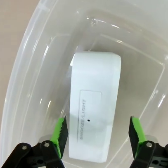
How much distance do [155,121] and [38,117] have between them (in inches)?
7.80

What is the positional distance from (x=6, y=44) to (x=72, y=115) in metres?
0.162

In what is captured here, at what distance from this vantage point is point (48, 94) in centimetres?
23.1

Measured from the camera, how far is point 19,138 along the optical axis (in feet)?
0.546

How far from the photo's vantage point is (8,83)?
0.234 metres

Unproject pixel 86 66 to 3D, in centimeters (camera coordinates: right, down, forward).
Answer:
(0.3, -1.7, 14.3)

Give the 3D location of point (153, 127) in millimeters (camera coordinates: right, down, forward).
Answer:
(116, 73, 229)

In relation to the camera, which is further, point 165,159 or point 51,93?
point 51,93

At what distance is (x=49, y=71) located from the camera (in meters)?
0.222

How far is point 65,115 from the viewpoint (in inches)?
9.27

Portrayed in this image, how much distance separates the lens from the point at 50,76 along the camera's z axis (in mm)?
224

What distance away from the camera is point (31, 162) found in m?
0.091

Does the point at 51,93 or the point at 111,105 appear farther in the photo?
the point at 51,93

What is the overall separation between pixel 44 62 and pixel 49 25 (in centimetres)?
4.4

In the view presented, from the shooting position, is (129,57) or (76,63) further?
(129,57)

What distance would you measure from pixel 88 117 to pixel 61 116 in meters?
0.094

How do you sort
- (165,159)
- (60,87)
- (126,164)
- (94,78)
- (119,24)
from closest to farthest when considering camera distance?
(165,159)
(94,78)
(119,24)
(60,87)
(126,164)

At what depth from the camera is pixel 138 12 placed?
0.142 m

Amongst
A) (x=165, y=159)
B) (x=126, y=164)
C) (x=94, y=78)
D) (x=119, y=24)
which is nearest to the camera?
(x=165, y=159)

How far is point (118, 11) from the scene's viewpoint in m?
0.166

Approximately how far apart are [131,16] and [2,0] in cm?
20.6

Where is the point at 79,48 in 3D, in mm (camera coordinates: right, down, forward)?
(-7, -49, 206)

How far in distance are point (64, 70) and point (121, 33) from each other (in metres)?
0.098
